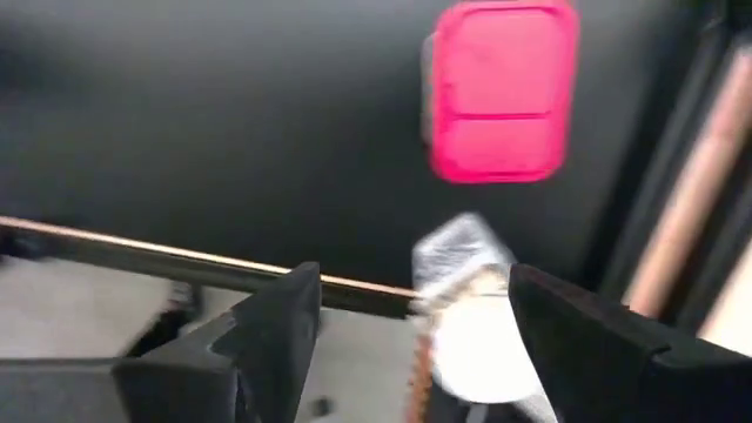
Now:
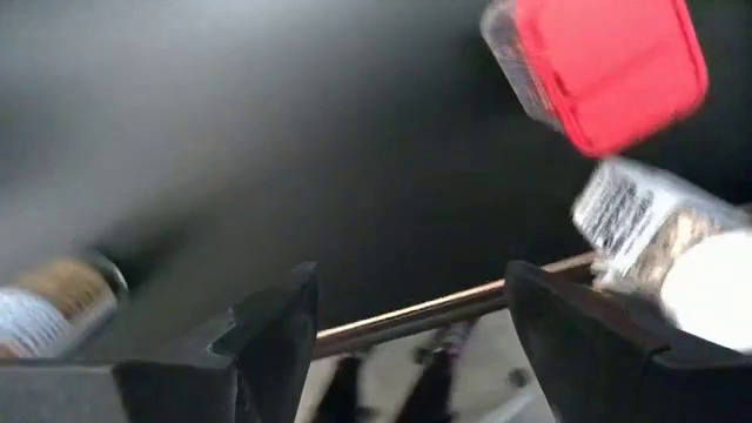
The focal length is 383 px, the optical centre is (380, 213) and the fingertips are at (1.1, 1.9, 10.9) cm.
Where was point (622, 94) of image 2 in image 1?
[493, 135]
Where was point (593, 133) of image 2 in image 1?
[455, 157]
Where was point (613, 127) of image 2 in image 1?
[473, 160]
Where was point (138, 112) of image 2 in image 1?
out of view
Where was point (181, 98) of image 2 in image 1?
out of view
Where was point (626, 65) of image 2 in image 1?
[506, 113]
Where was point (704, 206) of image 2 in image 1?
[504, 264]
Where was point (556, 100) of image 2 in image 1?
[440, 111]
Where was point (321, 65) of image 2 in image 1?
out of view
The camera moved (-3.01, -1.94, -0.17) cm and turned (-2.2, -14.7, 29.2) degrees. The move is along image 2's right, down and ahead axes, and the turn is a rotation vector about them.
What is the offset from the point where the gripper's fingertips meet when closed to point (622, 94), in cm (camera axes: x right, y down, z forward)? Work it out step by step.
Match in image 1: (493, 135)
Lens distortion: small
Without the rotation = (493, 135) rotated by (2.2, 14.7, -29.2) degrees = (543, 35)
Shift in x = 543 - 622 = -79 px
Pixels from centre = 543 - 380 = 163 px
Depth = (focal length * move right - pixels from centre * move ahead) / shift = (383 * (-3.01) - 163 * (-0.17)) / (-79) = (-1152.83 - (-27.71)) / (-79) = -1125.12 / (-79) = 14.2 cm
Right of the camera ≈ 9.1 cm
Down from the camera ≈ -4.5 cm
From the fingertips = (right, down, depth) - fingertips = (9.1, -4.5, 14.2) - (1.1, 1.9, 10.9) = (8.0, -6.4, 3.3) cm
Is that point where the fingertips would close? no
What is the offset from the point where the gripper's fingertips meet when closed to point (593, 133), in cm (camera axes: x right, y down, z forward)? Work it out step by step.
Match in image 1: (455, 157)
Lens distortion: small
Without the rotation = (455, 157) rotated by (2.2, 14.7, -29.2) degrees = (516, 80)
Shift in x = 516 - 593 = -77 px
Pixels from centre = 516 - 380 = 136 px
Depth = (focal length * move right - pixels from centre * move ahead) / shift = (383 * (-3.01) - 136 * (-0.17)) / (-77) = (-1152.83 - (-23.12)) / (-77) = -1129.71 / (-77) = 14.7 cm
Right of the camera = (x - centre x) * depth / focal length = (593 - 380) * 14.7 / 383 = 8.2 cm
Down from the camera = (y - centre y) * depth / focal length = (133 - 213) * 14.7 / 383 = -3.1 cm
From the fingertips = (right, down, depth) - fingertips = (8.2, -3.1, 14.7) - (1.1, 1.9, 10.9) = (7.1, -5.0, 3.8) cm
Is that point where the fingertips would close? no
